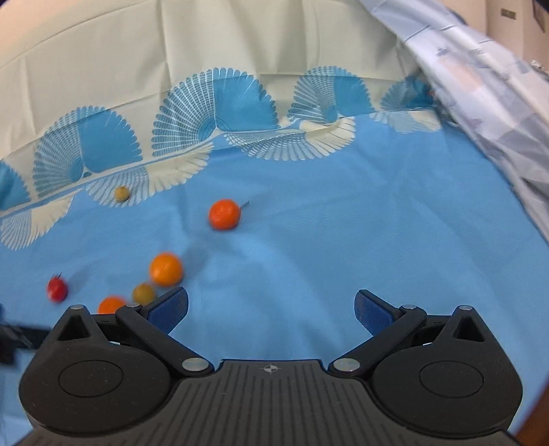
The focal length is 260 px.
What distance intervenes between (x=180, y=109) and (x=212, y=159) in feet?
0.430

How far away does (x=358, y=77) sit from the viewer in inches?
20.37

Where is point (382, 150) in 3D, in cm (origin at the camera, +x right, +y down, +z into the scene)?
(19.1, -14.0, 40.4)

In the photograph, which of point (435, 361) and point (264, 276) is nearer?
point (435, 361)

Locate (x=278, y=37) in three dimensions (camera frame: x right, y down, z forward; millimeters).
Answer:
(12, -387, 410)

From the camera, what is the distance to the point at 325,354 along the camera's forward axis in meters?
0.176

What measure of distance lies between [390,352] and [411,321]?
0.019 metres

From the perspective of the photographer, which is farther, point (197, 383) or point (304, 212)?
point (304, 212)

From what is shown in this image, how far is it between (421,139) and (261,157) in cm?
31.7

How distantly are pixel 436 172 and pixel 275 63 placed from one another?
1.182ft

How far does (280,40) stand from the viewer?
0.414m

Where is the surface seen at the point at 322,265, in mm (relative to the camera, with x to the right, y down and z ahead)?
(48, 33, 244)

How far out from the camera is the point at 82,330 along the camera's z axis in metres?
0.070

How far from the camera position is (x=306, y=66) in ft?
1.542

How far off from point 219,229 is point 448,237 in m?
0.275

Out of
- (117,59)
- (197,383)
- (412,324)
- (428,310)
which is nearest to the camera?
(197,383)

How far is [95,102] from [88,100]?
0.054ft

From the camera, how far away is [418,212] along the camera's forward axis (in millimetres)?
290

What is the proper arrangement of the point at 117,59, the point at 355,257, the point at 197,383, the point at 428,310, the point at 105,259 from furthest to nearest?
the point at 117,59
the point at 105,259
the point at 355,257
the point at 428,310
the point at 197,383

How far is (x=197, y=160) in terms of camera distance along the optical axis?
1.373ft

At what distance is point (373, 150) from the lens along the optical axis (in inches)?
15.94

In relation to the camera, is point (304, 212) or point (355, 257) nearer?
point (355, 257)

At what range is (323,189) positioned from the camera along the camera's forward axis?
0.339 m
